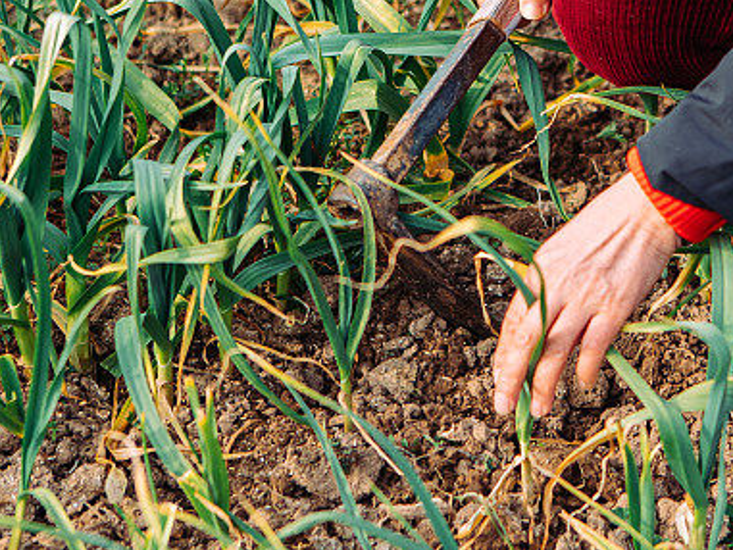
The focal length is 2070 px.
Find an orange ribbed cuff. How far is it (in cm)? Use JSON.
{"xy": [676, 208], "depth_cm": 126.5}
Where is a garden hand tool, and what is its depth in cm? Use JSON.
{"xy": [422, 133], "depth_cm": 140.5}
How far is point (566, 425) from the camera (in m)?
1.44
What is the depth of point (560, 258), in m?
1.27
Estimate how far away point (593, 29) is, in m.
1.50
